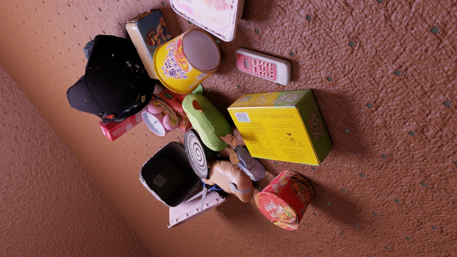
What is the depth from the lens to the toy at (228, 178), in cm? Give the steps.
Opposite edges: (209, 168), (254, 189)
Physical span across the line of sight ~ 16.3 cm
Span in pixels = sqrt((254 - 209)**2 + (189 - 168)**2) = 50 px
Focal length ~ 330 px
Depth = focal length * physical span / span in pixels = 330 * 16.3 / 50 = 107.6 cm
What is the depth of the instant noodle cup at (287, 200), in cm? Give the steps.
Opposite edges: (266, 218), (306, 178)
Physical span across the line of sight ~ 15.3 cm
Span in pixels = sqrt((306 - 266)**2 + (218 - 178)**2) = 57 px
Depth = focal length * physical span / span in pixels = 330 * 15.3 / 57 = 88.6 cm
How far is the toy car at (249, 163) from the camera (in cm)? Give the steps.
Opposite edges: (233, 148), (263, 178)
Physical span across the line of sight ~ 12.4 cm
Span in pixels = sqrt((263 - 233)**2 + (178 - 148)**2) = 42 px
Depth = focal length * physical span / span in pixels = 330 * 12.4 / 42 = 97.4 cm
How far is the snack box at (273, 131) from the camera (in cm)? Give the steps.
Opposite edges: (235, 126), (326, 126)
Physical span across the line of sight ~ 21.0 cm
Span in pixels = 326 - 235 = 91 px
Depth = focal length * physical span / span in pixels = 330 * 21.0 / 91 = 76.2 cm
